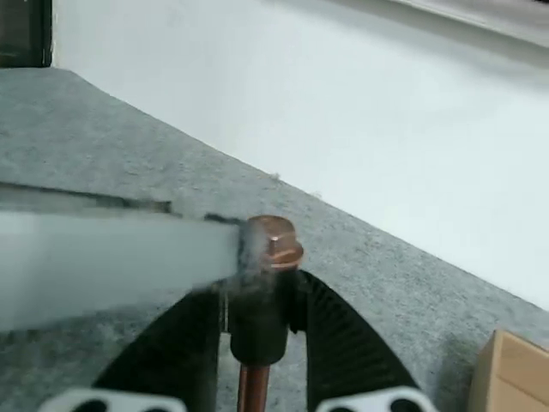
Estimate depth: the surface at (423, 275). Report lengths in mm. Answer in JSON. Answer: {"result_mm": 409}
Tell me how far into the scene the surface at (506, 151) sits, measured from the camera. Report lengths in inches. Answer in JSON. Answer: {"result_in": 15.3}
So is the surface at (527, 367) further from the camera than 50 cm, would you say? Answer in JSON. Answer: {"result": false}
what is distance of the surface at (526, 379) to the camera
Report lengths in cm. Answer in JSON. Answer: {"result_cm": 29.6}
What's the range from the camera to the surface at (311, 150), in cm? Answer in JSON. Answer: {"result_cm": 48.4}
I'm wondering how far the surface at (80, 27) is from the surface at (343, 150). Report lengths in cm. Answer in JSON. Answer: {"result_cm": 46.5}
